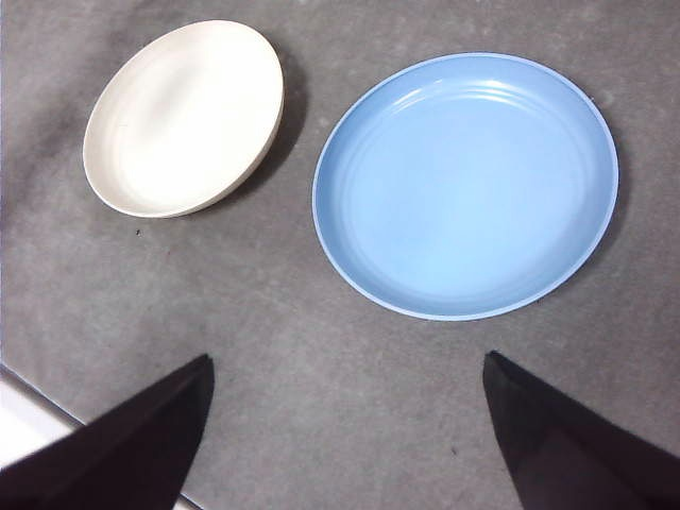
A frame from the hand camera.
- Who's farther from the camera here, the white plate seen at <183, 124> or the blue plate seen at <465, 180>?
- I'd go with the white plate.
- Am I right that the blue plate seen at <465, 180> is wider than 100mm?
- Yes
